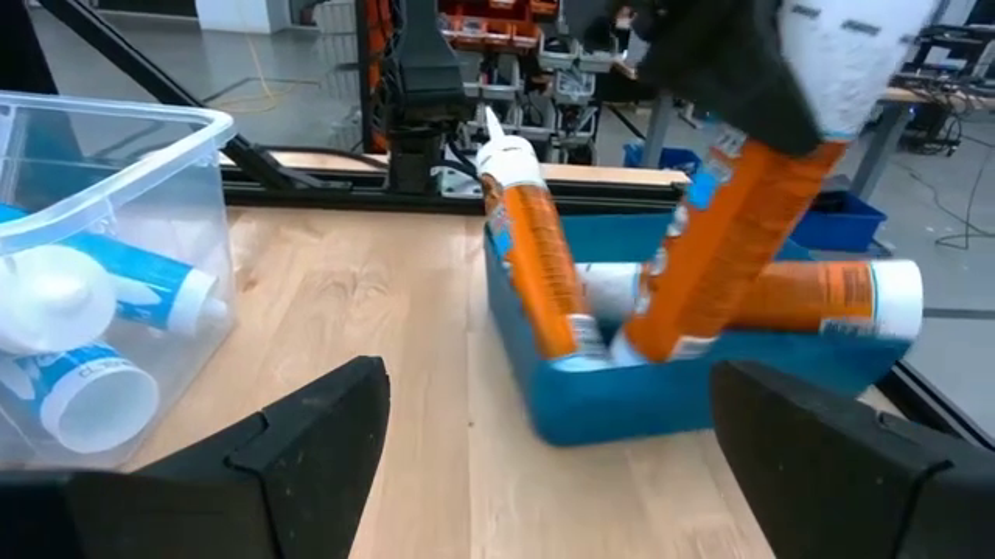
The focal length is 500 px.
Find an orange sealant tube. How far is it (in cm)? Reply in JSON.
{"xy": [523, 219], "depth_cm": 32.8}
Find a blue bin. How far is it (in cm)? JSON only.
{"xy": [841, 230], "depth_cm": 238.2}
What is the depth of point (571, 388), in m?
0.262
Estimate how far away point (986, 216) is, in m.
2.871
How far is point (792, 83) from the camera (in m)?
0.189
